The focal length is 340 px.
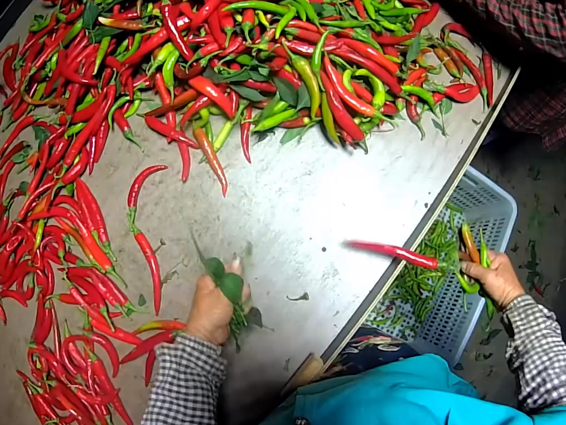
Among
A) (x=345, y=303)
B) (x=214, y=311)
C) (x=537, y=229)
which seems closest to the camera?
(x=214, y=311)

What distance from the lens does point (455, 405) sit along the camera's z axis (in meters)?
0.217

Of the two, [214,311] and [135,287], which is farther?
[135,287]

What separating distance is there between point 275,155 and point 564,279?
1605 millimetres

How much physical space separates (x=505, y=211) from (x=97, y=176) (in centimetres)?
117.4

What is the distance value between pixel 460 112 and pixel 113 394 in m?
0.835

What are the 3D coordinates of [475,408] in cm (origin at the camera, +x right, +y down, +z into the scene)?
(15.5, 15.3, 21.0)

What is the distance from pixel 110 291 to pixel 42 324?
0.633 ft

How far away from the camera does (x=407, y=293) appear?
1.202 m

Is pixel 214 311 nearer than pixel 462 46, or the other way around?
pixel 214 311

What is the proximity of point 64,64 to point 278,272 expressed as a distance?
578mm

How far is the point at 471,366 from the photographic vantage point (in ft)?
3.926

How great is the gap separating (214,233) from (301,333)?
21.9cm

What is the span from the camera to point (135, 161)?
0.583m

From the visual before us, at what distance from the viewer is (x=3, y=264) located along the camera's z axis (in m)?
0.532

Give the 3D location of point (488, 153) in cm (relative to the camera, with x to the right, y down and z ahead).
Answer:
(92.4, -29.3, 134.9)

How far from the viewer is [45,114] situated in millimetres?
607

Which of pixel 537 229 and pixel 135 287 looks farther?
pixel 537 229

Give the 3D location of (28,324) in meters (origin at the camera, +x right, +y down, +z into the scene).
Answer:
(-0.550, 0.217, 0.555)

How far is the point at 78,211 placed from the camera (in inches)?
22.09

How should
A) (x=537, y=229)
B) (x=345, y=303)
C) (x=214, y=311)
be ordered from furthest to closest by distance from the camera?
1. (x=537, y=229)
2. (x=345, y=303)
3. (x=214, y=311)

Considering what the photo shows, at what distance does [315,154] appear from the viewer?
0.569m

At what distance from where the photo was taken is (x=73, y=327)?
55.5cm
